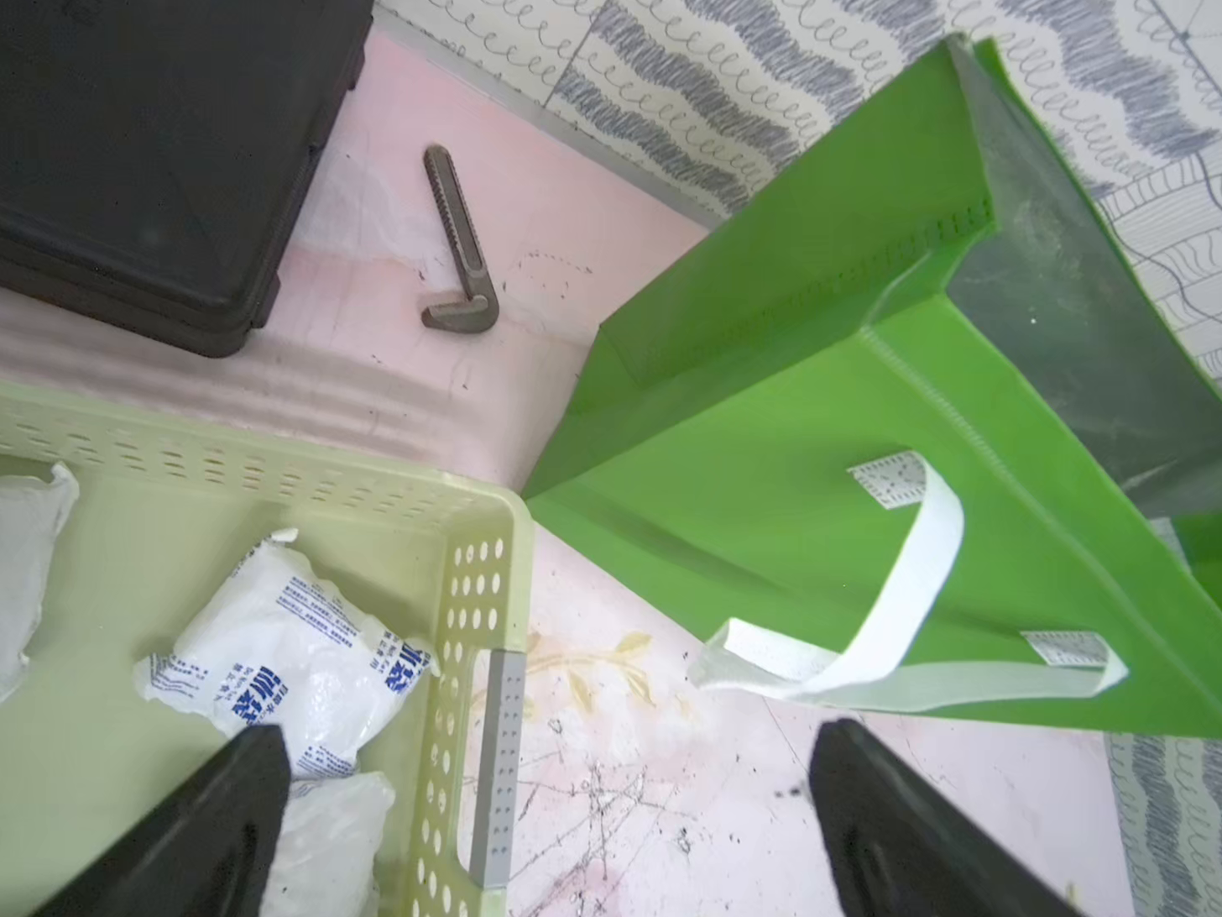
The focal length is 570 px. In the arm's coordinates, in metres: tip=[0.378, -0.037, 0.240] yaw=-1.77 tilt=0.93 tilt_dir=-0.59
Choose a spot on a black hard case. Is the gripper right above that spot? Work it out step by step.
Black hard case: pixel (43, 118)
Spot straight below the gripper: (358, 701)
Offset right in the picture: about -0.153 m
Offset up in the picture: about 0.205 m
Picture right, in the arm's axes = (cos(yaw), sin(yaw)) = (cos(-1.77), sin(-1.77)) = (-0.198, -0.980)
Picture up, in the arm's axes = (-sin(yaw), cos(yaw)) = (0.980, -0.198)
Move = offset right * picture right + offset up * picture up = -0.153 * (-0.198, -0.980) + 0.205 * (0.980, -0.198) = (0.231, 0.109) m
Goal = tip + move = (0.378, -0.037) + (0.231, 0.109) = (0.609, 0.072) m
Length of the move = sqrt(0.231^2 + 0.109^2) = 0.255 m
Lined up (within 0.02 m)? 0.255 >= 0.02, so no
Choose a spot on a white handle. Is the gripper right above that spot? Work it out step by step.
White handle: pixel (914, 572)
Spot straight below the gripper: (358, 701)
Offset right in the picture: about 0.133 m
Offset up in the picture: about 0.038 m
Picture right, in the arm's axes = (cos(yaw), sin(yaw)) = (cos(-1.77), sin(-1.77)) = (-0.198, -0.980)
Picture up, in the arm's axes = (-sin(yaw), cos(yaw)) = (0.980, -0.198)
Move = offset right * picture right + offset up * picture up = 0.133 * (-0.198, -0.980) + 0.038 * (0.980, -0.198) = (0.011, -0.138) m
Goal = tip + move = (0.378, -0.037) + (0.011, -0.138) = (0.389, -0.175) m
Length of the move = sqrt(0.011^2 + (-0.138)^2) = 0.138 m
Lined up (within 0.02 m)? 0.138 >= 0.02, so no
